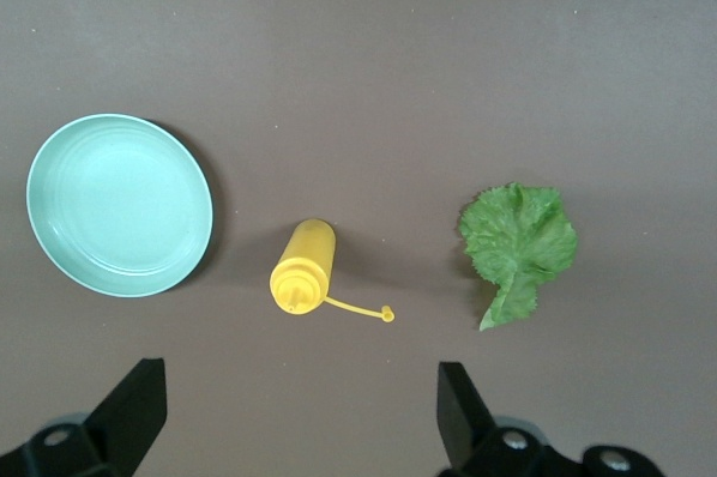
If I'm facing the camera, should I look to my right or left of the lettuce leaf to find the yellow squeeze bottle near <300, 282>?
=> Right
Mirror the photo across its vertical centre line. From the yellow squeeze bottle near <300, 282>, which way is the lettuce leaf now, right or left?
=> Left
